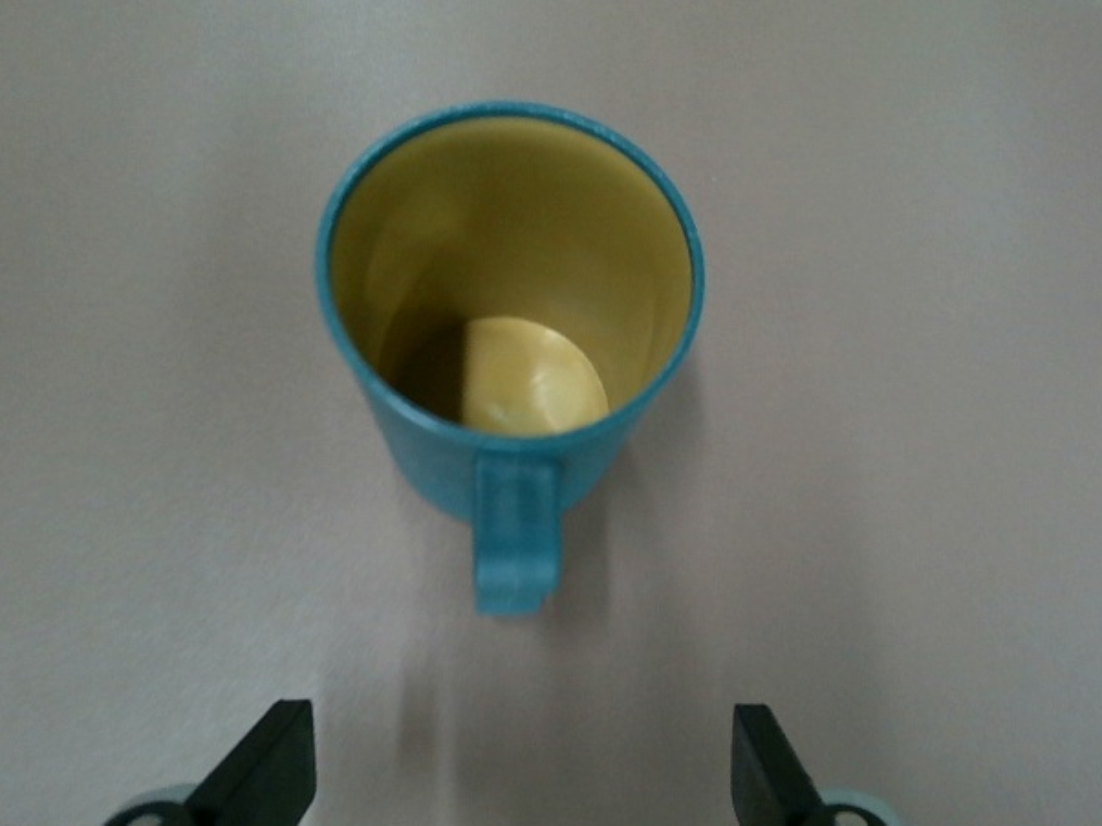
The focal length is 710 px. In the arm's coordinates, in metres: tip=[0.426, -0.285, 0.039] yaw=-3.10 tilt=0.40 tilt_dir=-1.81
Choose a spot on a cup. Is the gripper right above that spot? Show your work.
Cup: at (509, 310)
Spot straight below the gripper: (519, 705)
Offset right in the image ≈ -0.004 m
Offset up in the image ≈ 0.123 m
Image right, in the arm's axes = (cos(yaw), sin(yaw)) = (cos(-3.10), sin(-3.10)) = (-0.999, -0.042)
Image up, in the arm's axes = (-sin(yaw), cos(yaw)) = (0.042, -0.999)
Move = offset right × image right + offset up × image up = -0.004 × (-0.999, -0.042) + 0.123 × (0.042, -0.999) = (0.009, -0.123) m
New position = tip + move = (0.426, -0.285) + (0.009, -0.123) = (0.435, -0.408) m
Length of the move = √(0.009² + (-0.123)²) = 0.123 m
Lined up (within 0.02 m)? 0.123 ≥ 0.02, so no
